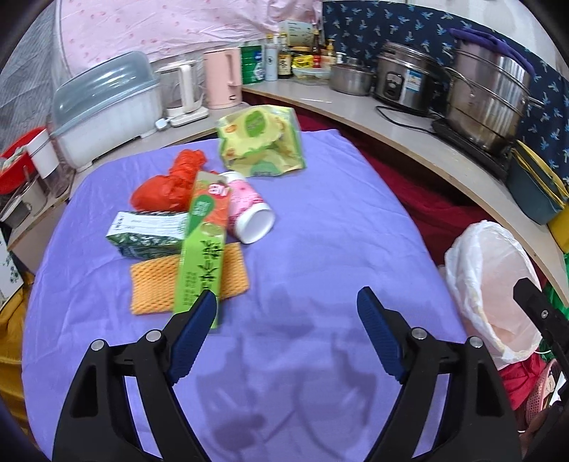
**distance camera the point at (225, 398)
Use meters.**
Roughly 0.149 meters

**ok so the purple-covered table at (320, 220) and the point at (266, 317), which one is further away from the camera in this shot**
The purple-covered table at (320, 220)

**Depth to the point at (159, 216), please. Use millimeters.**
Roughly 233 millimeters

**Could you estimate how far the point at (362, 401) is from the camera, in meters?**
Roughly 0.150 meters

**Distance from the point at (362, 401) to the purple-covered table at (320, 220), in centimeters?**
Roughly 23.1 centimeters

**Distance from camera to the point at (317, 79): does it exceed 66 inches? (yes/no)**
No

